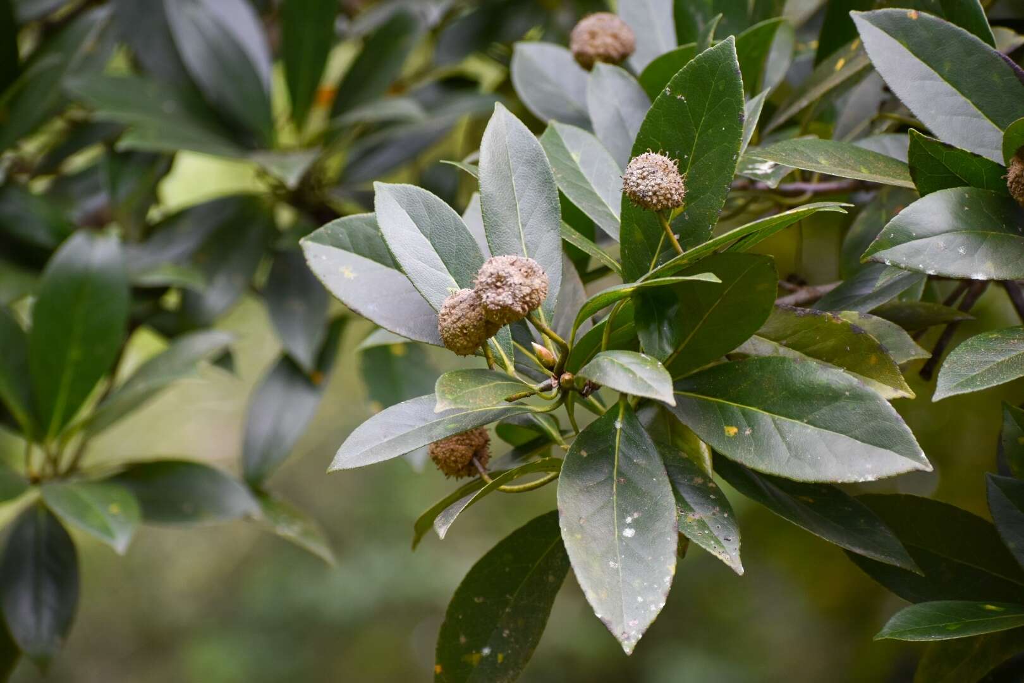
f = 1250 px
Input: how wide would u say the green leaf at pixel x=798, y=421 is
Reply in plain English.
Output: Looks like 4.2 centimeters.
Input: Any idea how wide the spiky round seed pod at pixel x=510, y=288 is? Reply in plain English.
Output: About 2.5 centimeters.
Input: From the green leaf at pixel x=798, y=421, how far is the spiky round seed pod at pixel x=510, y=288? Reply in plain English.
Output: Straight line: 11.6 centimeters.
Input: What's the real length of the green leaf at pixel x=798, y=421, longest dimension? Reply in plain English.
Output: My estimate is 9.6 centimeters.
